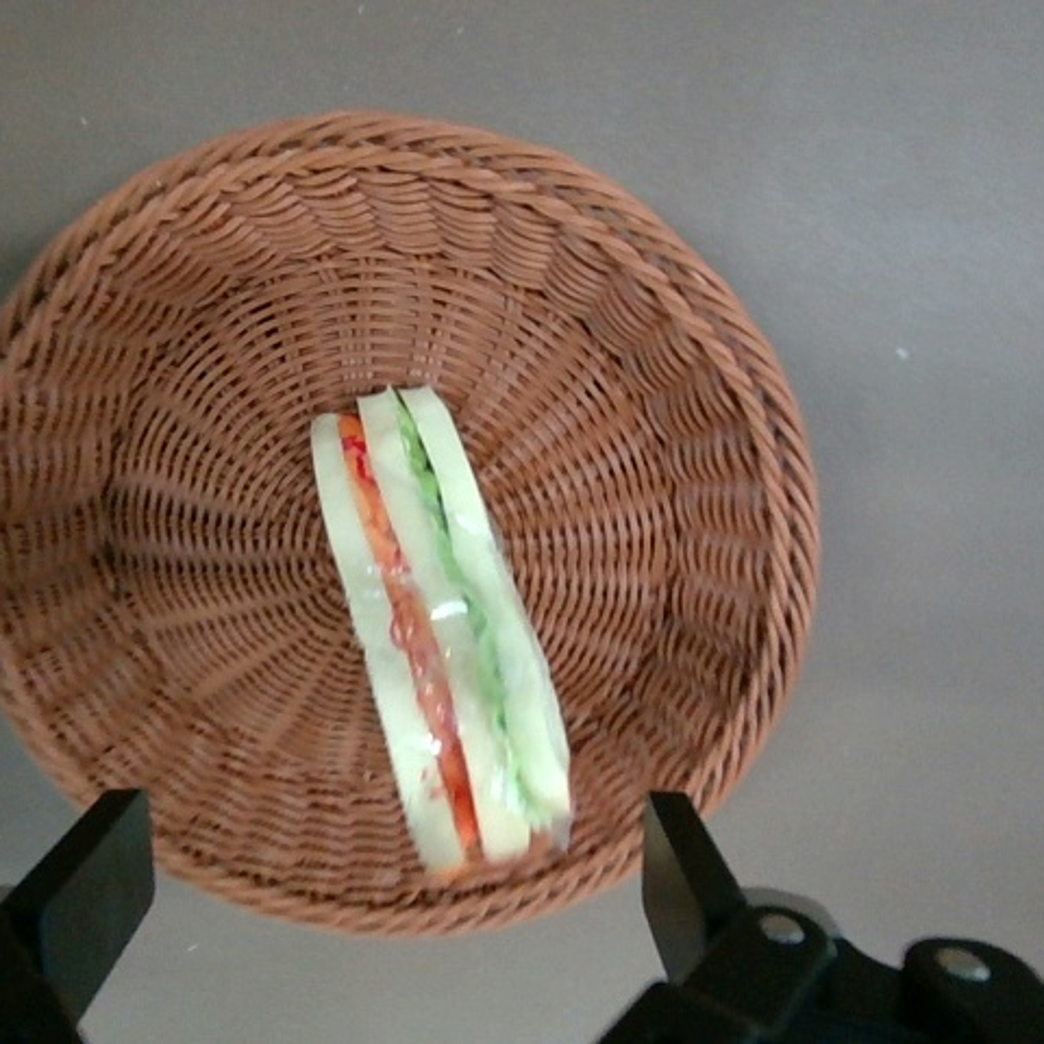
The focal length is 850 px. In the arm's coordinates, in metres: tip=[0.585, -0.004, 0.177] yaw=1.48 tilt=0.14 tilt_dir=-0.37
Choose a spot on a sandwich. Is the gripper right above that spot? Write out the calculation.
Sandwich: pixel (453, 657)
Going straight down, the gripper lands at: (437, 610)
Error right in the picture ≈ 0.005 m
Error up in the picture ≈ -0.012 m
Picture right, in the arm's axes = (cos(yaw), sin(yaw)) = (cos(1.48), sin(1.48)) = (0.091, 0.996)
Picture up, in the arm's axes = (-sin(yaw), cos(yaw)) = (-0.996, 0.091)
Move = error right × picture right + error up × picture up = 0.005 × (0.091, 0.996) + (-0.012) × (-0.996, 0.091) = (0.012, 0.004) m
Goal = tip + move = (0.585, -0.004) + (0.012, 0.004) = (0.597, 0.000) m
Distance to move = √(0.012² + 0.004²) = 0.013 m
Lined up (within 0.02 m)? 0.013 < 0.02, so yes
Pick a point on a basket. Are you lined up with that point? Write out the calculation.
Basket: pixel (299, 266)
Going straight down, the gripper lands at: (437, 610)
Error right in the picture ≈ -0.049 m
Error up in the picture ≈ 0.101 m
Picture right, in the arm's axes = (cos(yaw), sin(yaw)) = (cos(1.48), sin(1.48)) = (0.091, 0.996)
Picture up, in the arm's axes = (-sin(yaw), cos(yaw)) = (-0.996, 0.091)
Move = error right × picture right + error up × picture up = -0.049 × (0.091, 0.996) + 0.101 × (-0.996, 0.091) = (-0.105, -0.040) m
Goal = tip + move = (0.585, -0.004) + (-0.105, -0.040) = (0.480, -0.044) m
Distance to move = √((-0.105)² + (-0.040)²) = 0.112 m
Lined up (within 0.02 m)? 0.112 ≥ 0.02, so no
